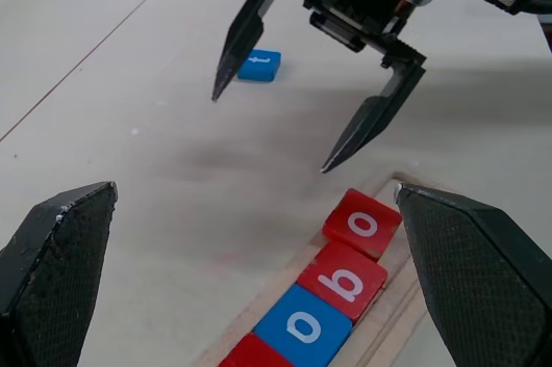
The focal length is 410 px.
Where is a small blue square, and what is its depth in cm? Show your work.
Pixel: (303, 328)
Edge pixels: (276, 303), (334, 355)
Apparent span = sqrt((334 - 276)^2 + (355 - 303)^2) = 78 px
Actual span: about 3.2 cm
Distance from the camera = focal length * actual span / apparent span = 410 * 3.2 / 78 = 16.8 cm
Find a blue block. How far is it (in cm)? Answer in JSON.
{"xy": [261, 66], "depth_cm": 31.7}
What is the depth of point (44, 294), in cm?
6.4
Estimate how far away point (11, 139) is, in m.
0.297
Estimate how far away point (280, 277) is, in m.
0.200
